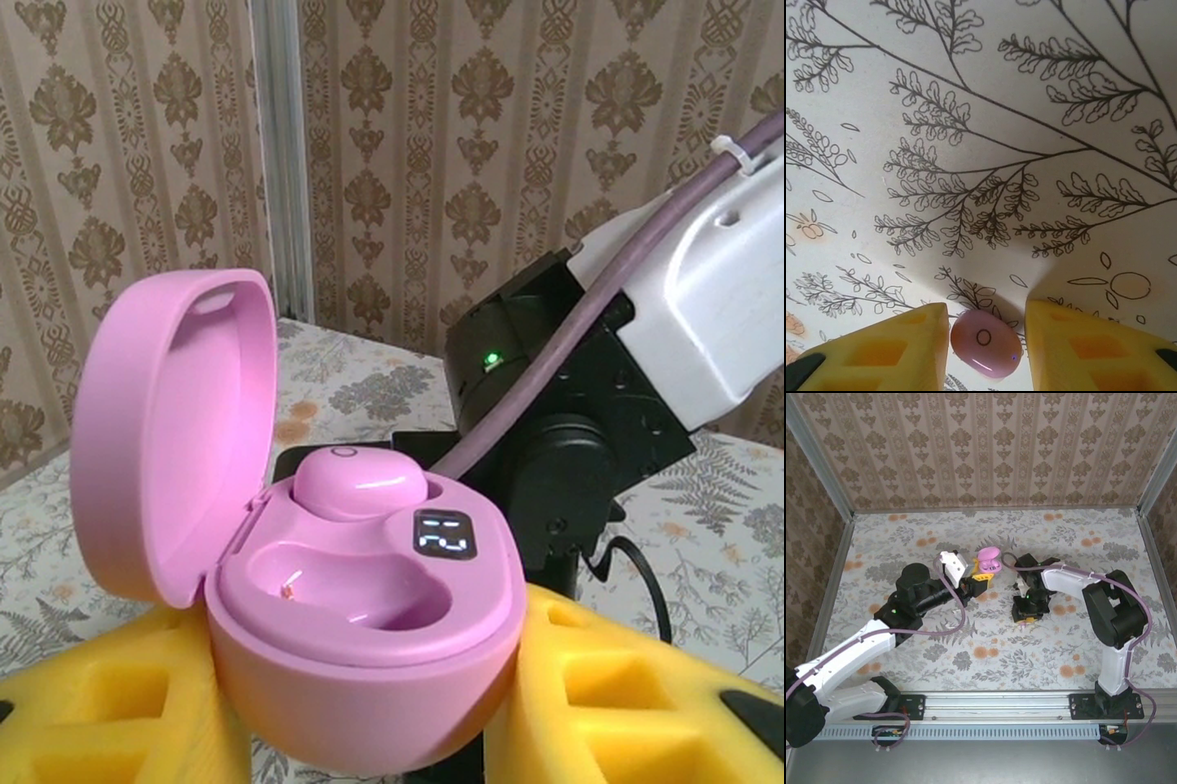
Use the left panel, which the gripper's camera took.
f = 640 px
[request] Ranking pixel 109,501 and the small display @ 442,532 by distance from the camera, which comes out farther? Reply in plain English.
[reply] It would be the small display @ 442,532.
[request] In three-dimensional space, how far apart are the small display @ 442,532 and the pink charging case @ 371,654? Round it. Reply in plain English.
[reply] Roughly 1 inch in a straight line.
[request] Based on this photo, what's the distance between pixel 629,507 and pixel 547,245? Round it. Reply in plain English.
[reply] About 12 inches.
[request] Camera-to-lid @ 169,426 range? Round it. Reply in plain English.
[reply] That's 3 inches.
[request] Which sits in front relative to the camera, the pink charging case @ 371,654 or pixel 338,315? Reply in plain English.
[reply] The nearer one is the pink charging case @ 371,654.
